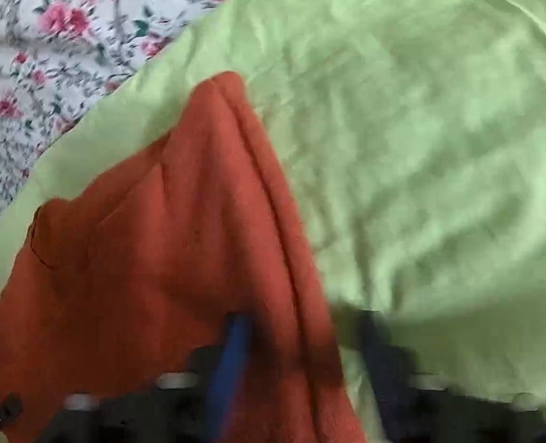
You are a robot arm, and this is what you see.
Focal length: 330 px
Am I right that the green sheet at column 489, row 125 is closer to the camera than the spot at pixel column 216, row 139, or not? True or false? -> True
From where the camera stands, is the spot at pixel column 412, row 309 or the spot at pixel column 193, row 212 closer? -> spot at pixel column 412, row 309
how far between the spot at pixel column 216, row 139 and the green sheet at column 489, row 125
(Unit: centimeters) Digits only. -> 12.0
Does the spot at pixel column 210, row 84 appear closer to the camera than the spot at pixel column 185, row 296 in this picture? True or false? -> False
farther from camera: the spot at pixel column 142, row 73 than the spot at pixel column 312, row 260? True or false? -> True
Kindly provide the distance between the spot at pixel column 142, row 73 and the spot at pixel column 412, row 309. (Unit: centimeters) Digits only. -> 25.3
